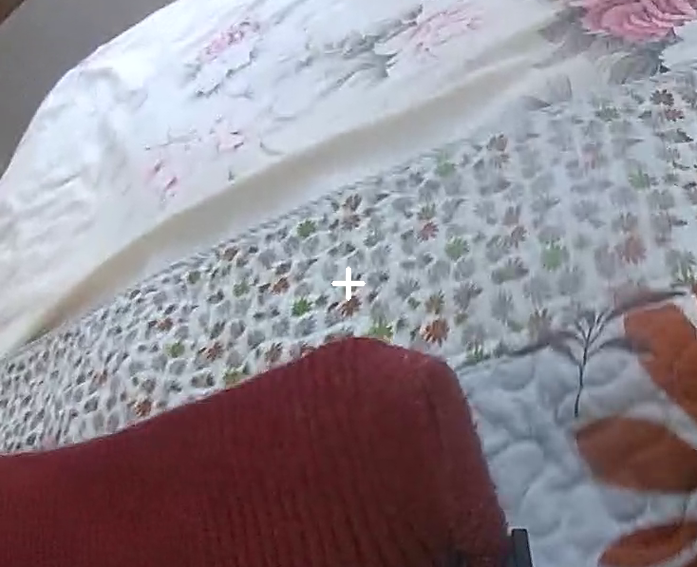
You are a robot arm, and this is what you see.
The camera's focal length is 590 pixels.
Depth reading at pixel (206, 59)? around 79.2 cm
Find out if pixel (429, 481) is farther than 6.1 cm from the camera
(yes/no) yes
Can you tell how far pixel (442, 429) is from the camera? around 14.2 cm
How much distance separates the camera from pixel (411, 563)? around 13.0 cm
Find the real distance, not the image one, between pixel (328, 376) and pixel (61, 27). around 203.6 cm
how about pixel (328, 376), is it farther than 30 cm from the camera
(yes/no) no
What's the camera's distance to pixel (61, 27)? around 167.9 cm
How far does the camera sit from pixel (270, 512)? around 15.2 cm
